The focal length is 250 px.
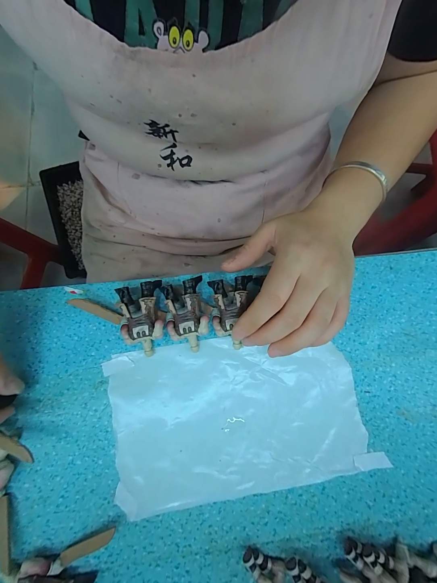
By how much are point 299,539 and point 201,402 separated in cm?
12.0

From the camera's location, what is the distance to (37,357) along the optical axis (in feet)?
0.691

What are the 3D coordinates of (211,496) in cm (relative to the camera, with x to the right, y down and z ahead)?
(-0.5, 15.5, 19.3)

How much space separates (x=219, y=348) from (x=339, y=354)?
0.105 m

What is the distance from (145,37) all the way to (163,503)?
0.320 metres

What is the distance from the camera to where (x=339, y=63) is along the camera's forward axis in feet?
0.573

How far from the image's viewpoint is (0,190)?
96.0cm

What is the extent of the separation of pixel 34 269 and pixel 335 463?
957mm

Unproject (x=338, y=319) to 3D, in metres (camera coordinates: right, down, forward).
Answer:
(0.089, 0.021, 0.189)

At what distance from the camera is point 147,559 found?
0.598ft

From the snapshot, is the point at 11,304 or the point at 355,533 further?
the point at 11,304

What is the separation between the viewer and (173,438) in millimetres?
201

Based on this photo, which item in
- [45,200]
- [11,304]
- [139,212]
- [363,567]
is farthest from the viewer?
[45,200]

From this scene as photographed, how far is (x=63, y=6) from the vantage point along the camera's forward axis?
146mm

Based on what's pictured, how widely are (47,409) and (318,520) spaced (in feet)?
0.740

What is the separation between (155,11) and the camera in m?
0.156

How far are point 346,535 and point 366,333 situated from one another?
0.154 metres

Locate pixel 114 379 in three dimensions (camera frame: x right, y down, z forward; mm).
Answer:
(-86, 73, 210)

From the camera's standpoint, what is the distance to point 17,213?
3.312 ft

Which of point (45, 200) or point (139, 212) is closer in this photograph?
point (139, 212)

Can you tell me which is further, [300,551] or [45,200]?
[45,200]

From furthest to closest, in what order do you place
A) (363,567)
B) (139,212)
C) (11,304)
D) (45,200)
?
(45,200), (139,212), (11,304), (363,567)

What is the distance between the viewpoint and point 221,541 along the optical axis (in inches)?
7.35
